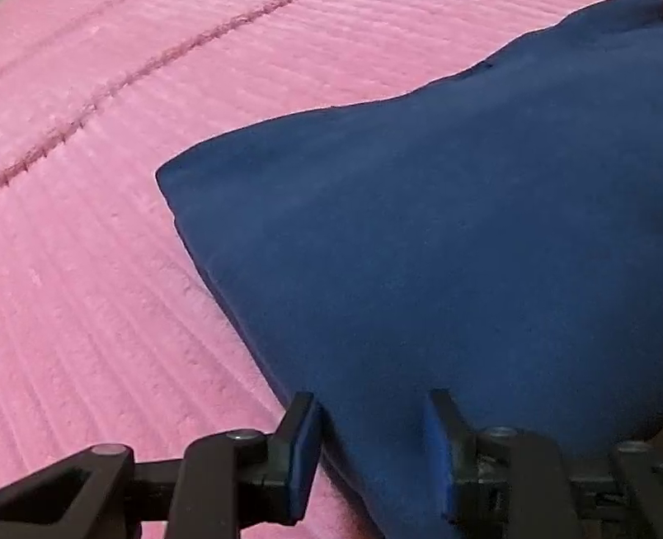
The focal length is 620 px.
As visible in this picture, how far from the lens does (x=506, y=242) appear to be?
0.20 m

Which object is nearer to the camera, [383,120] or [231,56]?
[383,120]

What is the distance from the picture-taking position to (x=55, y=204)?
0.36m

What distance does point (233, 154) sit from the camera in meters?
0.27

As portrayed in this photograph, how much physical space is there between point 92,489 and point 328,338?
11.0 cm

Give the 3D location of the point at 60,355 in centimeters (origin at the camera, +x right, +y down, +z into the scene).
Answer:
(-12.3, 3.9, 25.8)

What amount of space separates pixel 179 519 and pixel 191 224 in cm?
18.5

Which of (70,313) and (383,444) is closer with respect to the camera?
(383,444)

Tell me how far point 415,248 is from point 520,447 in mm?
116

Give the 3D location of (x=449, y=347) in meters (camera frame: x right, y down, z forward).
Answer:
(0.034, 0.023, 0.176)

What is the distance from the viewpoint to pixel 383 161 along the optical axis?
24.6 centimetres

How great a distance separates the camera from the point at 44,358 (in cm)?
25.9

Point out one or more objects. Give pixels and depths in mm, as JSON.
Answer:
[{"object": "pink bed", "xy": [56, 144], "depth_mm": 426}, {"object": "dark blue folded garment", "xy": [469, 245], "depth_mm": 204}]

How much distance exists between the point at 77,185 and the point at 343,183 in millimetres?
215

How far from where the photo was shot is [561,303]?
0.18 metres

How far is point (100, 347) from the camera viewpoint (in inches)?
10.03

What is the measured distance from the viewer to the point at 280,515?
10.4cm

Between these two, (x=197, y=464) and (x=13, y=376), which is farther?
(x=13, y=376)
